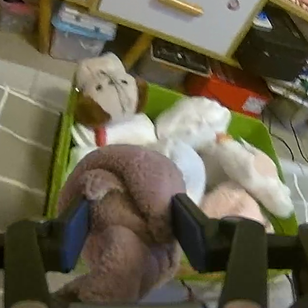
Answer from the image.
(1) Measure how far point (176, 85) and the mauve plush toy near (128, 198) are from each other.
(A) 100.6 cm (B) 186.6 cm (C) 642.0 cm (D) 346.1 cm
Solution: A
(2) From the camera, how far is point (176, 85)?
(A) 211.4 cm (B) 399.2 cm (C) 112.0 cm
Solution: C
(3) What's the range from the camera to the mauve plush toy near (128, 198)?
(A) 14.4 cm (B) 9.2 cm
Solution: A
